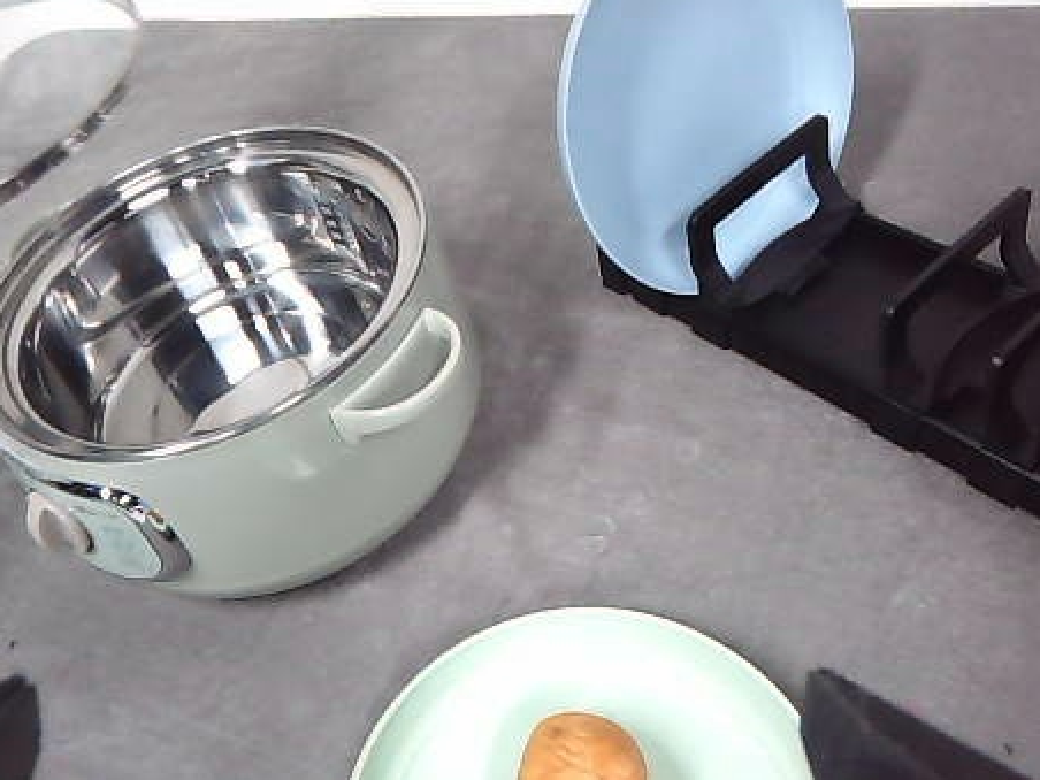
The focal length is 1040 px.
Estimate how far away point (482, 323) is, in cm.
64.1
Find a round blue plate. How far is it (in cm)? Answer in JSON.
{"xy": [709, 40], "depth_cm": 56.0}
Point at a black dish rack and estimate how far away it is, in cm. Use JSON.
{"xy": [903, 362], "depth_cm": 50.1}
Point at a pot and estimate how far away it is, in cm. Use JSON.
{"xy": [228, 346], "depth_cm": 62.0}
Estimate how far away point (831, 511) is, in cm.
49.9
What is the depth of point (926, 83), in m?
0.675
